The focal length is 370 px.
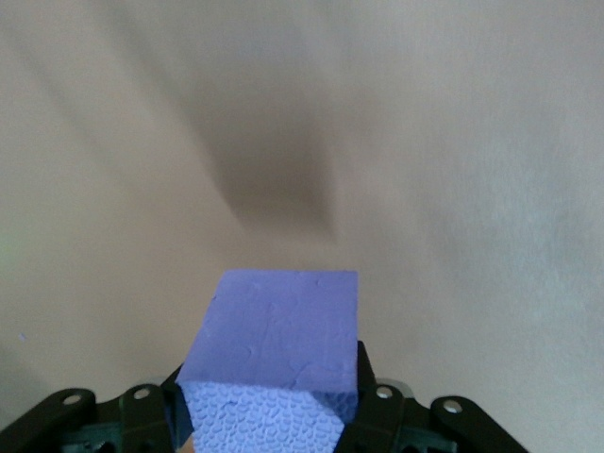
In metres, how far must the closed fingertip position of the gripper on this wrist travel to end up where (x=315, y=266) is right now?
0.098

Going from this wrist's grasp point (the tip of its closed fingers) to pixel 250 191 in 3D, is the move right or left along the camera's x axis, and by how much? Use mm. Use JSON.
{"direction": "left", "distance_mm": 25}

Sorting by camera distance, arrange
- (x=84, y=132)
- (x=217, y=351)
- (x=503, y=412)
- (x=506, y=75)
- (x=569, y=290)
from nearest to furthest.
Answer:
(x=217, y=351) < (x=506, y=75) < (x=569, y=290) < (x=84, y=132) < (x=503, y=412)

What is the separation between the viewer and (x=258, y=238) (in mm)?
254

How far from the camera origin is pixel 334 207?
0.227 metres

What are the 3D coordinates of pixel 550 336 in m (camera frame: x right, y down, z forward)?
(0.158, 0.068, 0.233)

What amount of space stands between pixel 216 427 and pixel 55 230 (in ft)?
0.868

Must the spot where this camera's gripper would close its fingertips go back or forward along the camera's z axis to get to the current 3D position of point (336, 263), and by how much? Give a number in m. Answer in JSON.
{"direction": "forward", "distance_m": 0.084}

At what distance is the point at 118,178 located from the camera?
26.0cm

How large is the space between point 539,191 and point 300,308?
143 mm

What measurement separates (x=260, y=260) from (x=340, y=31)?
0.508 ft

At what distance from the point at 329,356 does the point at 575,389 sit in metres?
0.228

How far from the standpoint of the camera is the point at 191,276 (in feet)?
0.953

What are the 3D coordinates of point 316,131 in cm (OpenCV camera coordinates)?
(0.7, -5.6, 20.6)

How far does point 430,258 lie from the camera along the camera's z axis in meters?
0.227

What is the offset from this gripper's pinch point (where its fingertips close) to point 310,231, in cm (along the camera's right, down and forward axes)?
(1.4, -6.2, 7.6)

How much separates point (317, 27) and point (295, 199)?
96 mm

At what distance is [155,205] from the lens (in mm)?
263

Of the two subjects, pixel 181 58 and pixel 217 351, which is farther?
pixel 181 58

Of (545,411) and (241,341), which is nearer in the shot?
(241,341)

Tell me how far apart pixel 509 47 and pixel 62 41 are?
24.6 cm

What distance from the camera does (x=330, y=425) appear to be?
11.7 cm

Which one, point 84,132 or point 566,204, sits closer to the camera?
point 566,204

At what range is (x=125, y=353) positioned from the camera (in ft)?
1.219

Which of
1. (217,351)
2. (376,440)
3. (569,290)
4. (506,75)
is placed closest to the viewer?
(376,440)

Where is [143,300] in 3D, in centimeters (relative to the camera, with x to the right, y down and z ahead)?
(-14.2, 6.2, 32.1)

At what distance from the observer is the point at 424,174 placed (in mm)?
202
